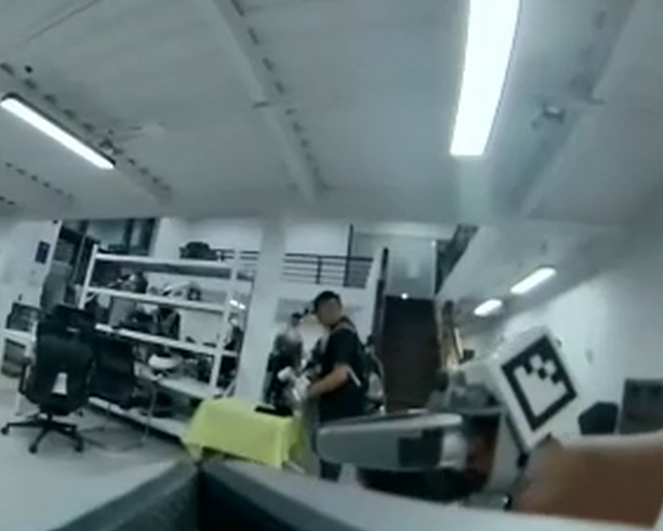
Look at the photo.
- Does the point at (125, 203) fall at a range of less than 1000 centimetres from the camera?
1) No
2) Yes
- 2)
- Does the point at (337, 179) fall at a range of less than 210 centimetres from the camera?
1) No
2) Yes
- 1)
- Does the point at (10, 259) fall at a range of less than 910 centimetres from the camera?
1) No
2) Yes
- 2)
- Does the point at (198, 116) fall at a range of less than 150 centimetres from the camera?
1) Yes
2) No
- 2)
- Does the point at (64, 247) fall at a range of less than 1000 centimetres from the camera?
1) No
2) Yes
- 2)
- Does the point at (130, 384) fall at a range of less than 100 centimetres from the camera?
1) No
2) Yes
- 1)
